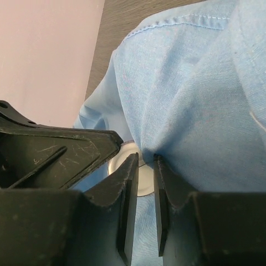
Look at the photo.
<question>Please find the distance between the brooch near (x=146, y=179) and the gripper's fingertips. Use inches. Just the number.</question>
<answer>0.6</answer>
